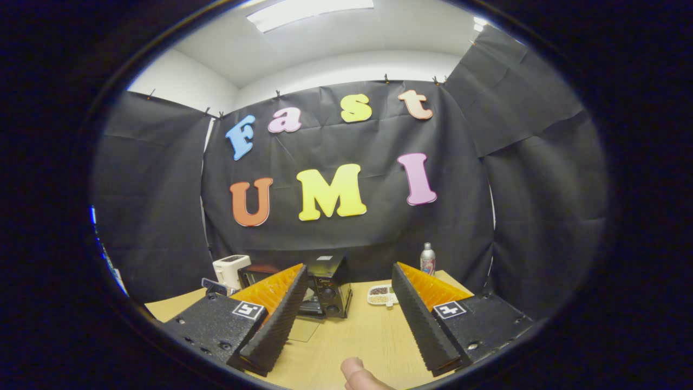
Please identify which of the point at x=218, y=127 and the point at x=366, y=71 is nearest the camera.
the point at x=218, y=127
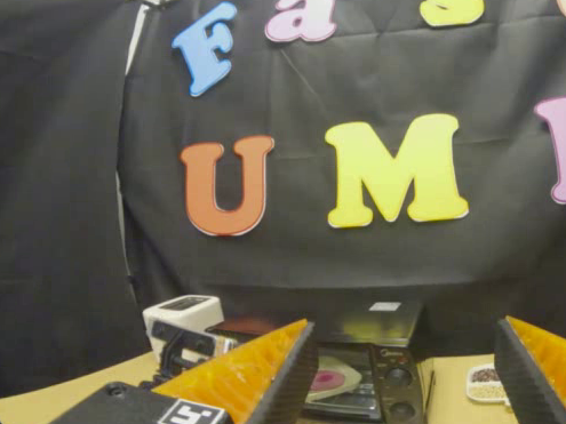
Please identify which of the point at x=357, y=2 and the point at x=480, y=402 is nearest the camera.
the point at x=480, y=402
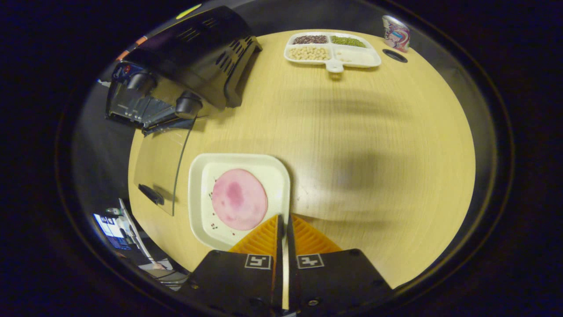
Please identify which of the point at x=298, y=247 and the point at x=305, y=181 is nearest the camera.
the point at x=298, y=247
